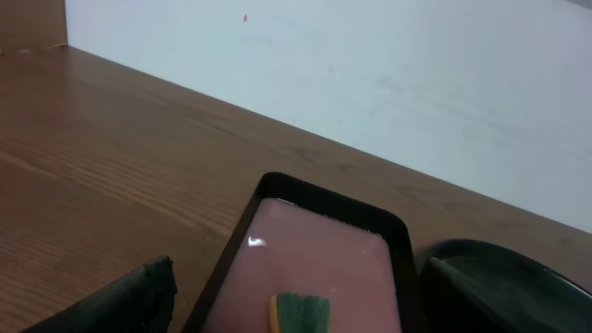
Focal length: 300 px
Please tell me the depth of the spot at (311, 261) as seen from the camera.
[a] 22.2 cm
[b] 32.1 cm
[b]
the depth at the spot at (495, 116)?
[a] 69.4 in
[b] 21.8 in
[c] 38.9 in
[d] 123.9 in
[b]
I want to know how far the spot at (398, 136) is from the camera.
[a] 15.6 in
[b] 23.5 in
[b]
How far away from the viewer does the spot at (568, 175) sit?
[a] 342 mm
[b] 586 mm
[b]
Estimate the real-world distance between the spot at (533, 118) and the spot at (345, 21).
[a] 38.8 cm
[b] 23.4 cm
[a]
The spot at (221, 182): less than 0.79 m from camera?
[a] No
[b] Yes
[b]
